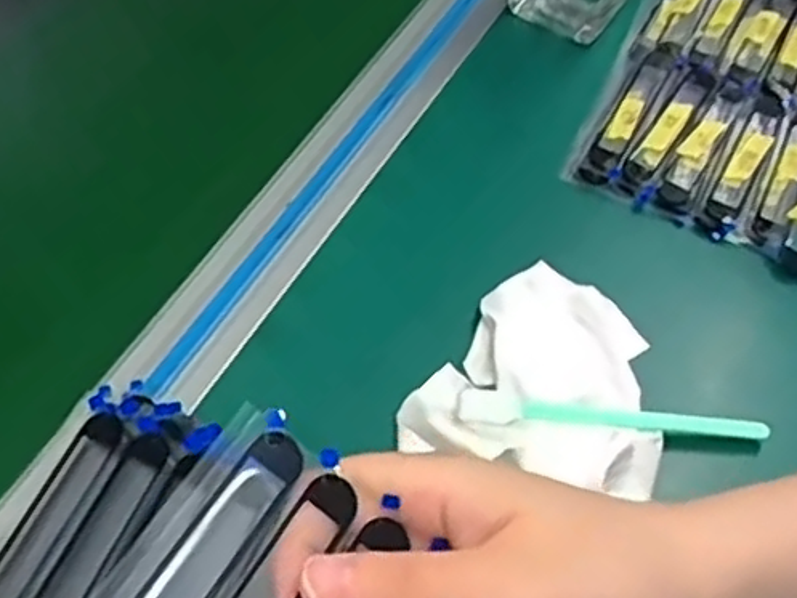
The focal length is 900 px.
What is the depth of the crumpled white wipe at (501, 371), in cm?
35.7
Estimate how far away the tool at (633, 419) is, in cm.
35.2
